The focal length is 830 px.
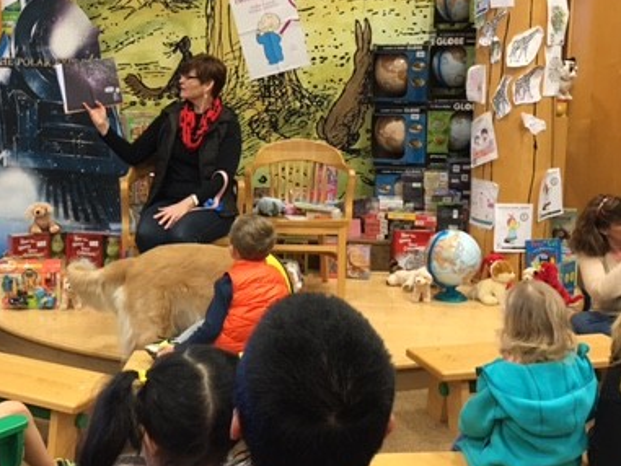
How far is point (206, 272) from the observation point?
3515mm

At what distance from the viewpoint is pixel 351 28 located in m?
5.57

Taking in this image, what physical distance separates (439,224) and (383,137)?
2.18ft

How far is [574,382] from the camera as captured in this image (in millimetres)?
2403

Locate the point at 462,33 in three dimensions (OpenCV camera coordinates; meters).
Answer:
(0.94, -1.25, 5.25)

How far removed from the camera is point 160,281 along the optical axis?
137 inches

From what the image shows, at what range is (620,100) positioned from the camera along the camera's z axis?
18.2 ft

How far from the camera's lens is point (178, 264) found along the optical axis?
3.52 metres

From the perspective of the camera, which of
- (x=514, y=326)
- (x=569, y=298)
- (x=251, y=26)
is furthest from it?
(x=251, y=26)

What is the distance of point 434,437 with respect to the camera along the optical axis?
11.2 feet

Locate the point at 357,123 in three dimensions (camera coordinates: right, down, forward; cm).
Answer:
(32, -75, 567)

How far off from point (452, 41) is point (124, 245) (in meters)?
2.42

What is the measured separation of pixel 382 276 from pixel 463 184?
77cm

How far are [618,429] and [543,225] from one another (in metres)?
2.85

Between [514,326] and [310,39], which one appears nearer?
[514,326]

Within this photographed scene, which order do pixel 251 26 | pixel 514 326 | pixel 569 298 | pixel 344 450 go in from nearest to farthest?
1. pixel 344 450
2. pixel 514 326
3. pixel 569 298
4. pixel 251 26

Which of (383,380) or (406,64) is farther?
(406,64)

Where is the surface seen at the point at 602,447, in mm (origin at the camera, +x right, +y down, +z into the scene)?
(803, 591, 2419)

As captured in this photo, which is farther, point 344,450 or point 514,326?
point 514,326

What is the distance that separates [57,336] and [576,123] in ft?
12.3

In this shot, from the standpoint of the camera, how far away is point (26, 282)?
4363 mm

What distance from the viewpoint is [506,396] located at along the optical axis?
2363 mm

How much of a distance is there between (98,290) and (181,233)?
75 centimetres
